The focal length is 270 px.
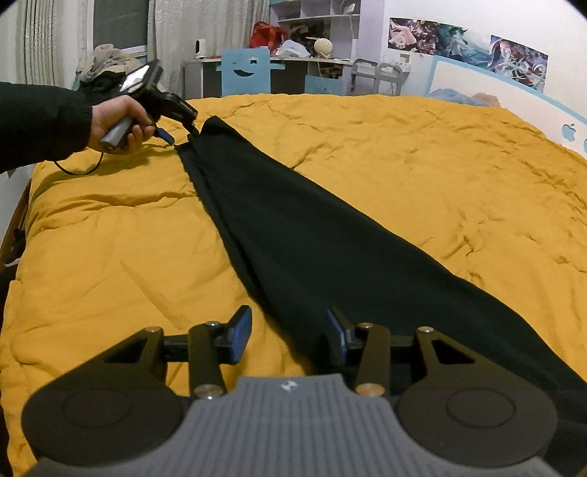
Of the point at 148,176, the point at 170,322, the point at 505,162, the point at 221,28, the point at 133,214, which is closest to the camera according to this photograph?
the point at 170,322

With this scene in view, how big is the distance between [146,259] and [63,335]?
11.1 centimetres

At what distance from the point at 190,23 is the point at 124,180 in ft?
8.423

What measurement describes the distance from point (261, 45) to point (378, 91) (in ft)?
4.226

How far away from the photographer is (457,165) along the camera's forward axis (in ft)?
2.106

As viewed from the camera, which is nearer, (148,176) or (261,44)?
(148,176)

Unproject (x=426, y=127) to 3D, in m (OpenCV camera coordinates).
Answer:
(0.541, -0.480, 0.919)

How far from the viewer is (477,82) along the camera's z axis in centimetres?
129.4

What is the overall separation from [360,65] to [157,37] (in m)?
1.800

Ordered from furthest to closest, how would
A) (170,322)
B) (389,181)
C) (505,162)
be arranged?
(505,162), (389,181), (170,322)

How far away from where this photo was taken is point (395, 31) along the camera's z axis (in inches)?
62.67

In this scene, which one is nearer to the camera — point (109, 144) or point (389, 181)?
point (109, 144)

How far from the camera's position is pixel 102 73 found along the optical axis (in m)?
1.383

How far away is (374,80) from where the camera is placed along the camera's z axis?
1691 mm

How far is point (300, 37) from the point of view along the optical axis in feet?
7.209

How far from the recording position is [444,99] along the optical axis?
117.0 centimetres

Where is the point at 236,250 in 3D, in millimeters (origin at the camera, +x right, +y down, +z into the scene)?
(-53, 2, 267)

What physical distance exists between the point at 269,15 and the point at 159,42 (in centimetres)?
120.0

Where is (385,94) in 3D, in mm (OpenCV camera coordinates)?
(718, -1148, 1737)

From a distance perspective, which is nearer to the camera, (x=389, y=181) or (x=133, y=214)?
(x=133, y=214)

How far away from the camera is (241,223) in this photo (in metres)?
0.296

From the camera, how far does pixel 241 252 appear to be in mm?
265

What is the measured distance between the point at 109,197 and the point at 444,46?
7.308 feet
